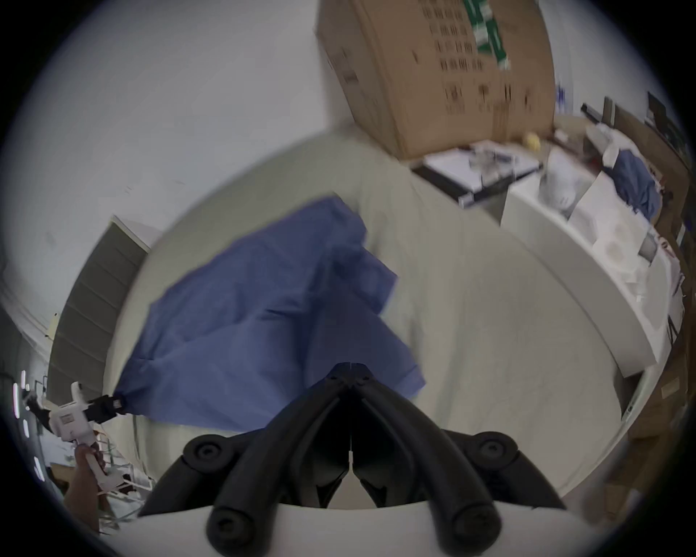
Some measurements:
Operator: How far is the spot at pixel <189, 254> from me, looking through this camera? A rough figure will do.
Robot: 52 centimeters
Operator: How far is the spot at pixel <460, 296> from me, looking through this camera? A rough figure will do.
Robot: 20 centimeters
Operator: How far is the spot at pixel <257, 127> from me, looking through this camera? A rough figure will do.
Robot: 71 centimeters
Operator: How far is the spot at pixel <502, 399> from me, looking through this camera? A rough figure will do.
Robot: 13 centimeters
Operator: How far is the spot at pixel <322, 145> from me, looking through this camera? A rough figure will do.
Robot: 64 centimeters
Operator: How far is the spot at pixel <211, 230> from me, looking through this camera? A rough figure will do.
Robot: 54 centimeters
